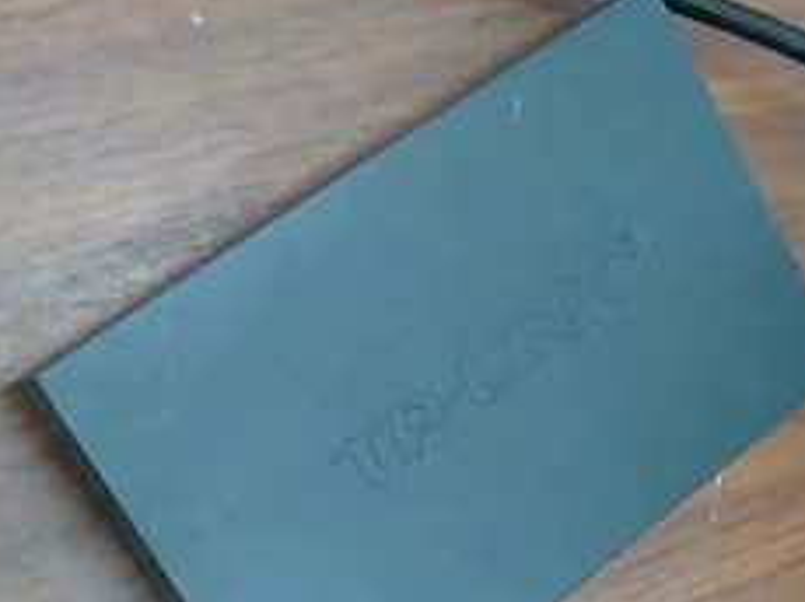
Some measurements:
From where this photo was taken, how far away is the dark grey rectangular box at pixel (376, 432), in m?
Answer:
Somewhere near 0.272 meters.
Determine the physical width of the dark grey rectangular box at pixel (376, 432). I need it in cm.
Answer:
Probably around 9.8 centimeters.
